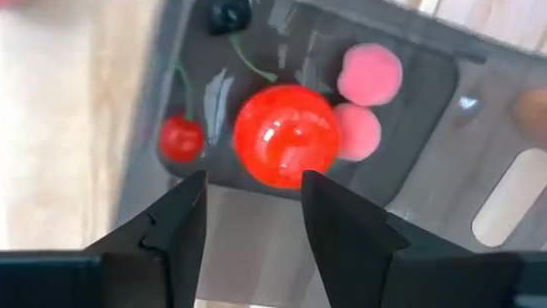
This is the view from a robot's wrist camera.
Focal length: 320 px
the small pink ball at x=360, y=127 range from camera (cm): 17.7
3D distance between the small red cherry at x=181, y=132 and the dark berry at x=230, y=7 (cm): 6.8
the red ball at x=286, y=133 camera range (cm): 15.7
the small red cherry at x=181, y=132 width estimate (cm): 2.5
